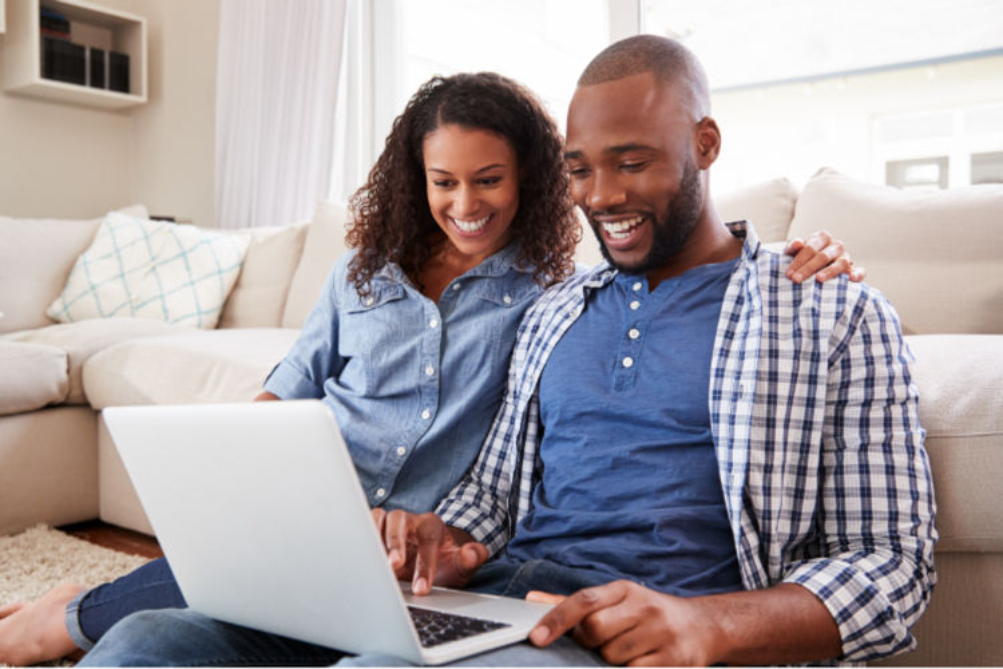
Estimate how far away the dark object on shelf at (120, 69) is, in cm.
387.7
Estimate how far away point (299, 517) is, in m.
0.68
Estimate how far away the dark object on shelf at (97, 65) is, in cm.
378.5
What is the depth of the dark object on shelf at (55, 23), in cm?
366.0
